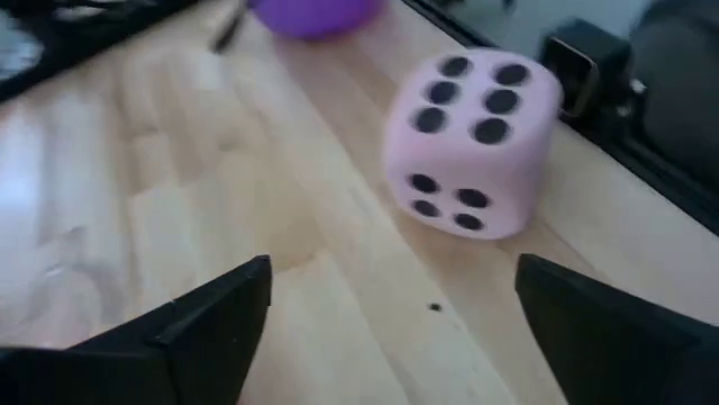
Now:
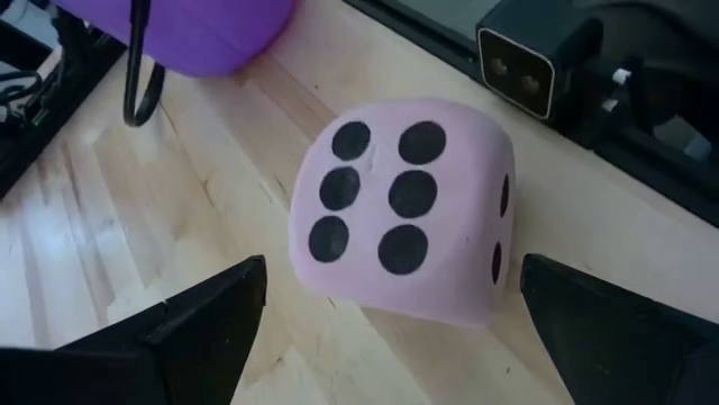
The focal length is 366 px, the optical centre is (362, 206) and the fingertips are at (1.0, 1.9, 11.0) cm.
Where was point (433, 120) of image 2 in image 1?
[521, 64]
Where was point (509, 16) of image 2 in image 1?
[571, 33]
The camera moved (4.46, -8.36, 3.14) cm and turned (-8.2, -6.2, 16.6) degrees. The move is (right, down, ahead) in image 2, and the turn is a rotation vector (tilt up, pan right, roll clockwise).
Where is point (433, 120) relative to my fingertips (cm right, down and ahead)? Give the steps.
In image 1: (521, 64)
Lens distortion: small
With the camera's turn undone = (521, 64) rotated by (8.2, 6.2, -16.6) degrees = (523, -62)
Parallax in y = -62 - 120 = -182 px
Pixels from centre = -62 - 206 = -268 px
Depth = (focal length * move down - pixels from centre * move ahead) / parallax = (366 * (-8.36) - (-268) * 3.14) / (-182) = (-3059.76 - (-841.52)) / (-182) = -2218.24 / (-182) = 12.2 cm
Right of the camera = (x - centre x) * depth / focal length = (433 - 362) * 12.2 / 366 = 2.4 cm
Down from the camera = (y - centre y) * depth / focal length = (120 - 206) * 12.2 / 366 = -2.9 cm
Offset = (right, down, depth) - fingertips = (2.4, -2.9, 12.2) - (1.0, 1.9, 11.0) = (1.4, -4.8, 1.2) cm
Between the fingers? no
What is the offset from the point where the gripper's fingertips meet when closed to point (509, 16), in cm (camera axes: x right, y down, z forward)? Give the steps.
In image 1: (571, 33)
Lens distortion: small
With the camera's turn undone = (571, 33) rotated by (8.2, 6.2, -16.6) degrees = (573, -121)
Parallax in y = -121 - 16 = -137 px
Pixels from centre = -121 - 206 = -327 px
Depth = (focal length * move down - pixels from centre * move ahead) / parallax = (366 * (-8.36) - (-327) * 3.14) / (-137) = (-3059.76 - (-1026.78)) / (-137) = -2032.98 / (-137) = 14.8 cm
Right of the camera = (x - centre x) * depth / focal length = (509 - 362) * 14.8 / 366 = 5.9 cm
Down from the camera = (y - centre y) * depth / focal length = (16 - 206) * 14.8 / 366 = -7.7 cm
Offset = (right, down, depth) - fingertips = (5.9, -7.7, 14.8) - (1.0, 1.9, 11.0) = (4.9, -9.6, 3.8) cm
Between the fingers? no
